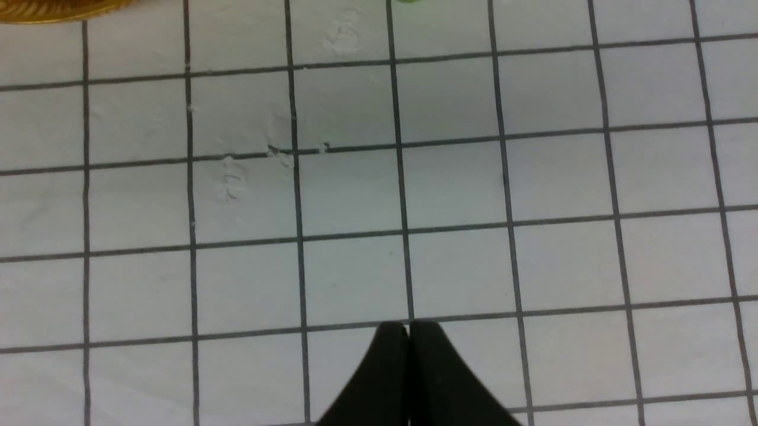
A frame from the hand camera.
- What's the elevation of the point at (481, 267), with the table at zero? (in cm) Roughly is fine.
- It's 0 cm up.
